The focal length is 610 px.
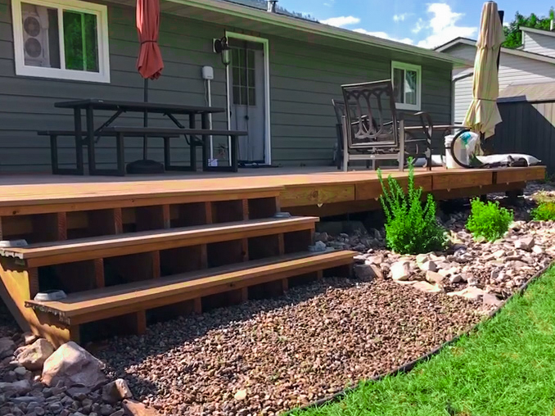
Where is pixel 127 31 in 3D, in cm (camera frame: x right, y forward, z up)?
(-173, 704, 203)

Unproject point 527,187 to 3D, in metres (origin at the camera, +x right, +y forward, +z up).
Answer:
(4.09, 9.88, 0.33)

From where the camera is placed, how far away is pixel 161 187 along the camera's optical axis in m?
3.63

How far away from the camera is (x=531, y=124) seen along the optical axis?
39.7 feet

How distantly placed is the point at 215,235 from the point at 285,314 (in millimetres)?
555

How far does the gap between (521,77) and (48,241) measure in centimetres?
2077

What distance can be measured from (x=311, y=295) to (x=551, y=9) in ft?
133

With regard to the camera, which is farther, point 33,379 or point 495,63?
point 495,63

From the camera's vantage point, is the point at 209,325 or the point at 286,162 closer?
the point at 209,325

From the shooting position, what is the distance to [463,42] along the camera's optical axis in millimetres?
20991

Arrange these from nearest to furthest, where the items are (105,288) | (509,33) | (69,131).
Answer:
(105,288) → (69,131) → (509,33)

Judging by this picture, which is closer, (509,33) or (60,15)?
(60,15)

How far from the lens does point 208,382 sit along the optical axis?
2.12m

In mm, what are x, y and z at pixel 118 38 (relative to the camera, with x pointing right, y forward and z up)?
(-1812, 6949, 1923)

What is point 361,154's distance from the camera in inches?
258

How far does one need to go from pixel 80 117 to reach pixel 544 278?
4.50 meters

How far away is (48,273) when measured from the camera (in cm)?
322

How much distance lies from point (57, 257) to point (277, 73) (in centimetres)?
695

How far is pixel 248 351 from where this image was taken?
235 cm

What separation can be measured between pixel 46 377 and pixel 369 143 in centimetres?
487

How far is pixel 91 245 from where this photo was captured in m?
2.51

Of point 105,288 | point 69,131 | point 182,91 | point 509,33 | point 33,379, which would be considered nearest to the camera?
point 33,379

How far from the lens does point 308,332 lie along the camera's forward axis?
2581 millimetres
